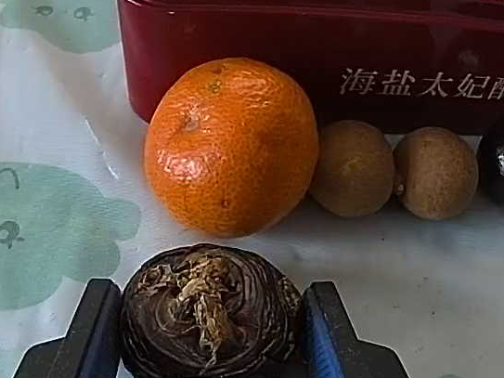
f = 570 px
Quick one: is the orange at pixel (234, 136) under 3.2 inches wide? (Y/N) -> Y
